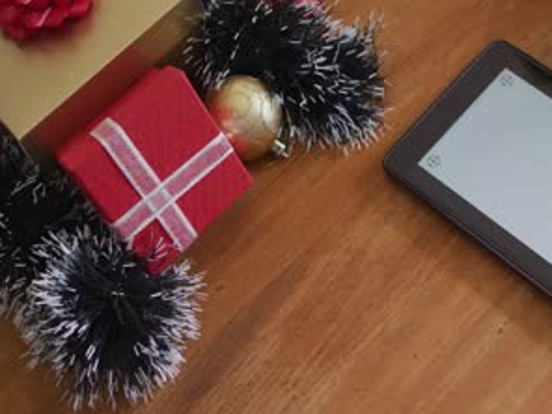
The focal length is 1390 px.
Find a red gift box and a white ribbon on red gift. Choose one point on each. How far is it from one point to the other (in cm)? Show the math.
Red gift box: pixel (157, 166), depth ≈ 84.2 cm
White ribbon on red gift: pixel (155, 187), depth ≈ 84.3 cm
Gap in the image plane ≈ 1.2 cm
Depth gap = 84.3 - 84.2 = 0.1 cm
Straight-line distance = sqrt(gap in the image plane^2 + depth gap^2) = sqrt(1.2^2 + 0.1^2) = 1.2 cm
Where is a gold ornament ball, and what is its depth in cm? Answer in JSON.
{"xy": [247, 116], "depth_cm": 87.3}
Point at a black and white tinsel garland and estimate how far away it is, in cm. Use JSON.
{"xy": [109, 316], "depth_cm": 82.7}
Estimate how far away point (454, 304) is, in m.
0.859
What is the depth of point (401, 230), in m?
0.879
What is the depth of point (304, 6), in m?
0.901
